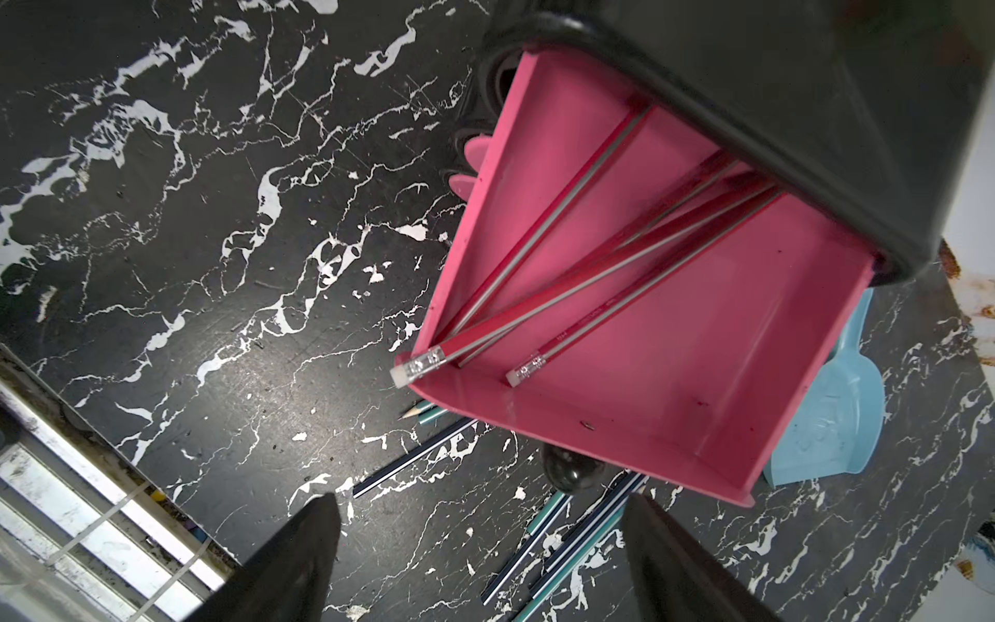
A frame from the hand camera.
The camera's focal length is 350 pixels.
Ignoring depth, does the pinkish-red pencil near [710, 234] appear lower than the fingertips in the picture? No.
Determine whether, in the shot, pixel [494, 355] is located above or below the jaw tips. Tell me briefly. Pixel [494, 355] appears above the jaw tips in the shot.
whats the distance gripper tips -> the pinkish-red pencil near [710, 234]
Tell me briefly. Measured from the fingertips, the pinkish-red pencil near [710, 234] is 15.1 centimeters away.
